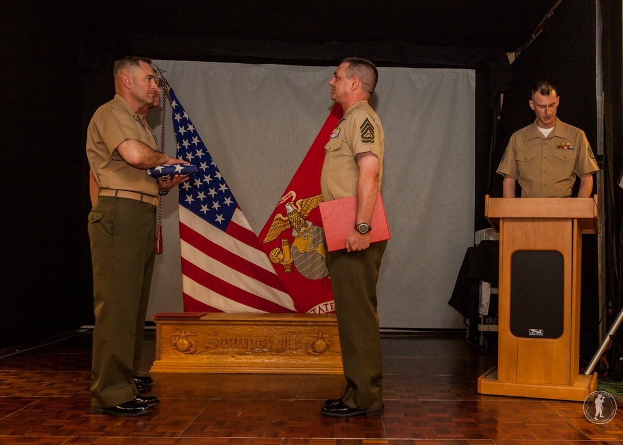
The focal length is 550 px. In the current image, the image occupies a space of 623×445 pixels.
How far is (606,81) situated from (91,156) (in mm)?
2972

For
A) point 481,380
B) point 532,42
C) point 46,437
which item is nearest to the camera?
point 46,437

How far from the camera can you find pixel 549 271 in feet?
8.91

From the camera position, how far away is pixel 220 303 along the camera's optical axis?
371 cm

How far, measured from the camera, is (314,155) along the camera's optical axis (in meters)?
4.60

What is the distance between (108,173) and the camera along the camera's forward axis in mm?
2424

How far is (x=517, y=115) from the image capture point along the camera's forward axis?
4.50m

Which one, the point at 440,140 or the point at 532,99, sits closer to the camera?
the point at 532,99

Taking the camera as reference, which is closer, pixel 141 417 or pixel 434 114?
pixel 141 417

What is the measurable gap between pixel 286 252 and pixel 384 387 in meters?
1.61

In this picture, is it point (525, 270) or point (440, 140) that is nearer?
point (525, 270)

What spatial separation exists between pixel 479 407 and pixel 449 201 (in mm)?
2645

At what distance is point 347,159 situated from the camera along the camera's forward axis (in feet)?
7.80

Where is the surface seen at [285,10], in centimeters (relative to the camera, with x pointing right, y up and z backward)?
(-20, 161, -418)

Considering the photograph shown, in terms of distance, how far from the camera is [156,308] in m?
4.85

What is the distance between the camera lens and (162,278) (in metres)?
4.83

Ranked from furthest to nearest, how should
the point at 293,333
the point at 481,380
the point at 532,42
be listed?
the point at 532,42 > the point at 293,333 > the point at 481,380

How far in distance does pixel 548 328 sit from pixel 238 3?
3.08 m

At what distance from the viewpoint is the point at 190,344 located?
3.32 meters

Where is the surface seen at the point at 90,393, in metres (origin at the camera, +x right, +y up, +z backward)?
(-1.01, -0.78, -2.50)

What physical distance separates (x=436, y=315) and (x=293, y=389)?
92.8 inches

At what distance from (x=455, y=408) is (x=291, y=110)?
3.18 metres

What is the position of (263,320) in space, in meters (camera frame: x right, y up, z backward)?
(-0.29, -0.59, -3.31)
